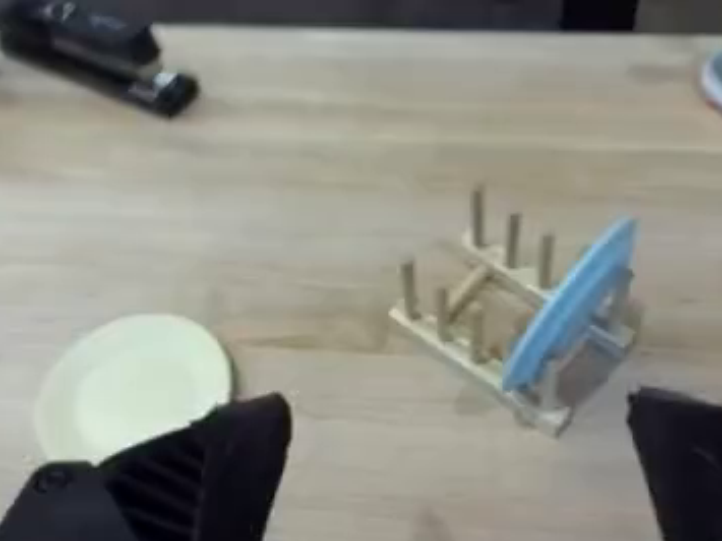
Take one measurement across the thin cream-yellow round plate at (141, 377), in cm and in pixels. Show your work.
Physical size ≈ 11.6 cm
Edges: (36, 419), (219, 345)
Size in pixels = sqrt((219 - 36)^2 + (419 - 345)^2) = 197 px
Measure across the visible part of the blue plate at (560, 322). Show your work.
Physical size ≈ 10.4 cm
Edges: (509, 390), (635, 222)
Size in pixels = sqrt((635 - 509)^2 + (390 - 222)^2) = 210 px
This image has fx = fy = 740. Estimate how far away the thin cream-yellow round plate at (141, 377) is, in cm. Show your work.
Depth = focal length * physical size / size in pixels = 740 * 11.6 / 197 = 43.6 cm
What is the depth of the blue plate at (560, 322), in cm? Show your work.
Depth = focal length * physical size / size in pixels = 740 * 10.4 / 210 = 36.6 cm
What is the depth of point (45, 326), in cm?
48.2
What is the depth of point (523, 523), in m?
0.404
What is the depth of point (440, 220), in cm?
51.3
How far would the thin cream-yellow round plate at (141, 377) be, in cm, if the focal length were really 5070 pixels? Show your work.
Depth = focal length * physical size / size in pixels = 5070 * 11.6 / 197 = 298.5 cm
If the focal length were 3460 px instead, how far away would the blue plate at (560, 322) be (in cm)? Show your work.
Depth = focal length * physical size / size in pixels = 3460 * 10.4 / 210 = 171.4 cm
